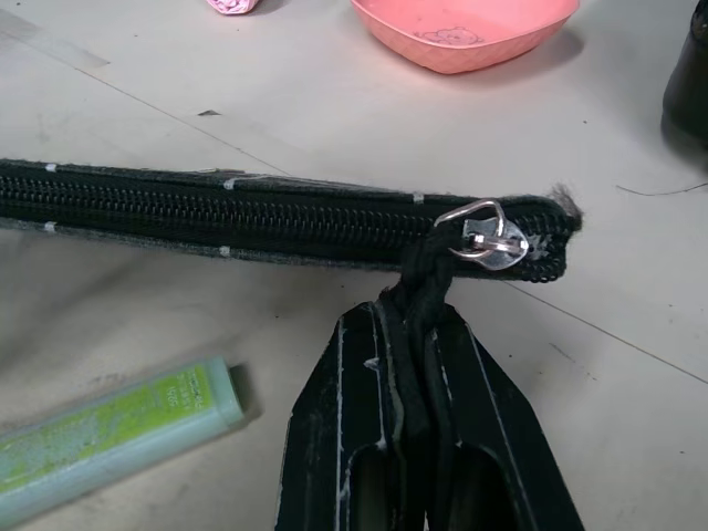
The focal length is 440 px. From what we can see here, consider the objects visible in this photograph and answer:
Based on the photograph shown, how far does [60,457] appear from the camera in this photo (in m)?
0.134

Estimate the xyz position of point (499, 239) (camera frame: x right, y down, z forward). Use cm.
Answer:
(2.9, -0.5, 8.3)

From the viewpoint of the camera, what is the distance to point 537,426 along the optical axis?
2.39 inches

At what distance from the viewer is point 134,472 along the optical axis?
0.139 meters

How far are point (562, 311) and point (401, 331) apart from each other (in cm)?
12.9

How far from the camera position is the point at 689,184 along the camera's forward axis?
227 mm

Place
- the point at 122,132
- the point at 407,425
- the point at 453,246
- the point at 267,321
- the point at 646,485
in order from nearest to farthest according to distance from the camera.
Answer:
1. the point at 407,425
2. the point at 453,246
3. the point at 646,485
4. the point at 267,321
5. the point at 122,132

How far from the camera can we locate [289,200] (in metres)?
0.095

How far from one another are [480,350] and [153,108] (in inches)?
11.37

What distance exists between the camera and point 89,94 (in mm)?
303

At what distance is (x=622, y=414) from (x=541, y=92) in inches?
8.71

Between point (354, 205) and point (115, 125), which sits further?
point (115, 125)

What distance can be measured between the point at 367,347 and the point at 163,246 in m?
0.076

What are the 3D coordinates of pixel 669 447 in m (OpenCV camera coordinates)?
(0.105, 0.060, 0.141)

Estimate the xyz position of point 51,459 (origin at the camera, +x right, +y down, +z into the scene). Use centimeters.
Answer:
(-9.2, 6.1, 13.3)

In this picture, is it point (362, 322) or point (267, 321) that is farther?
point (267, 321)

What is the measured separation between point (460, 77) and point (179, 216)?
10.19 inches

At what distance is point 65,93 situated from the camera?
0.999ft

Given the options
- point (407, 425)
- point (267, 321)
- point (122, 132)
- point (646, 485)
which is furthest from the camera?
point (122, 132)

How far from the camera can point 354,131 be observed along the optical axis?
0.872 ft

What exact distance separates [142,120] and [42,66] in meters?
0.128

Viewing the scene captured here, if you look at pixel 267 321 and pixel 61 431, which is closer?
pixel 61 431

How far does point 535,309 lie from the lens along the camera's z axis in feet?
0.582
